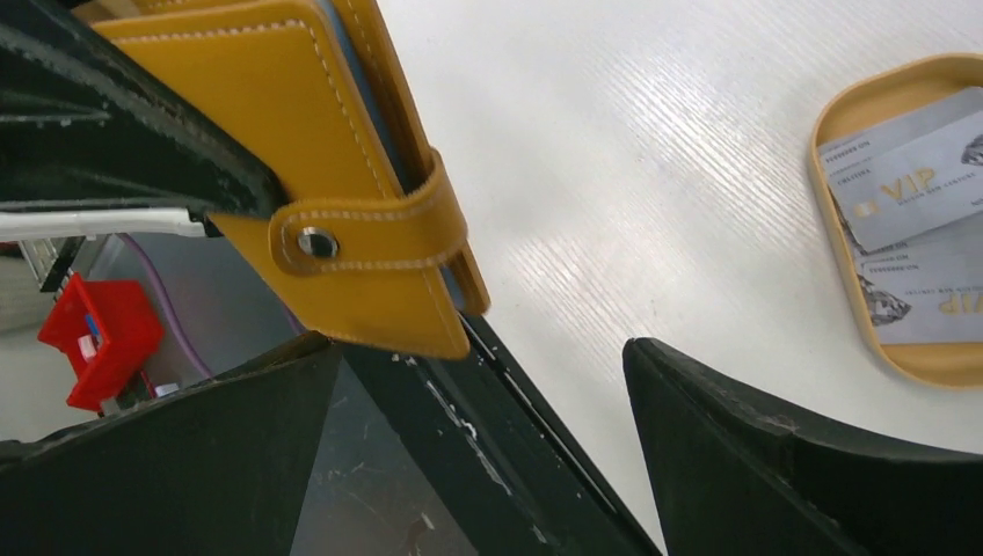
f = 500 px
Q: What is the projected distance from the fingertips to the card holder at (923, 81) along the approach direction (m)?
A: 0.203
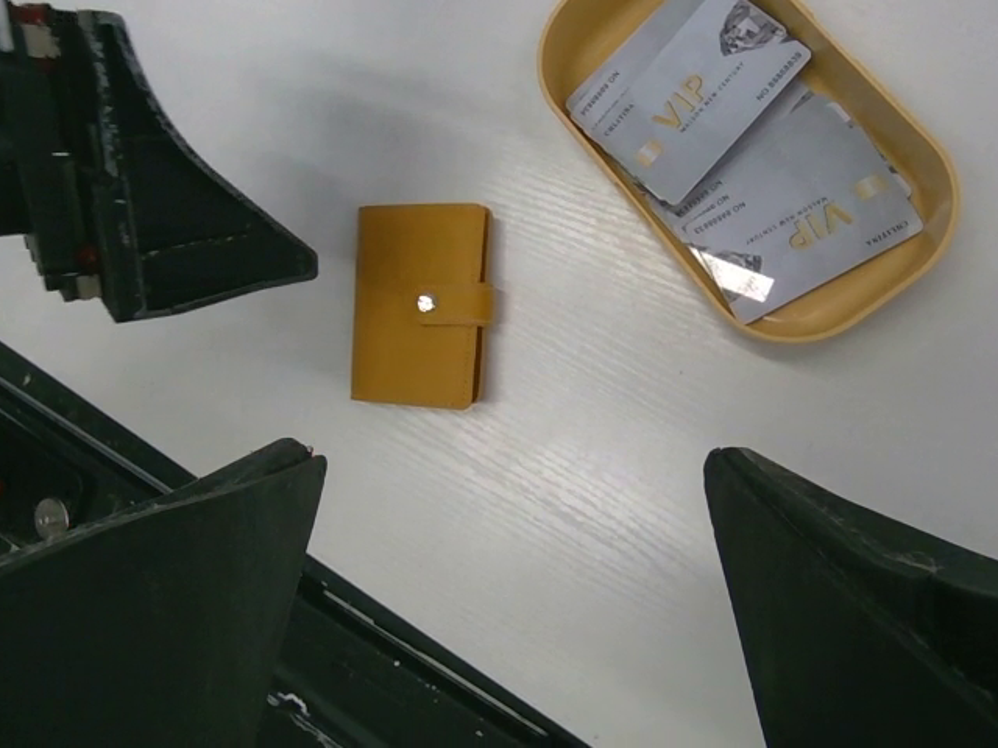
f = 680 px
Q: What is the projected distance from the fingertips to the tan tray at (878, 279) along the approach direction (m)?
A: 0.133
